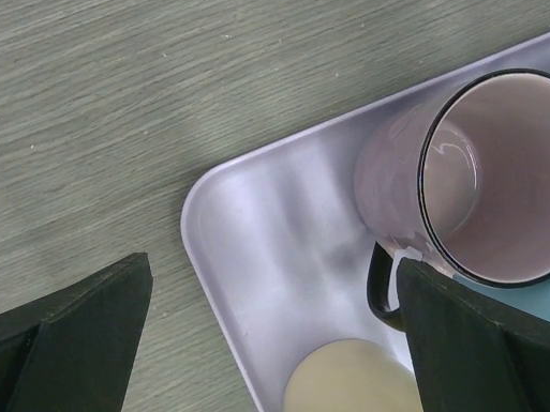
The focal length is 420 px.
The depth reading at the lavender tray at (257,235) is 23.8 centimeters.
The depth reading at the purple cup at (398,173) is 17.6 centimeters.
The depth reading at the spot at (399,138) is 18.5 centimeters.
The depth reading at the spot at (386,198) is 19.0 centimeters.
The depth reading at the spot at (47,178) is 22.1 centimeters.
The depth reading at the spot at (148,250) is 23.1 centimeters.
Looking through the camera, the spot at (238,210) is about 23.6 centimeters away.
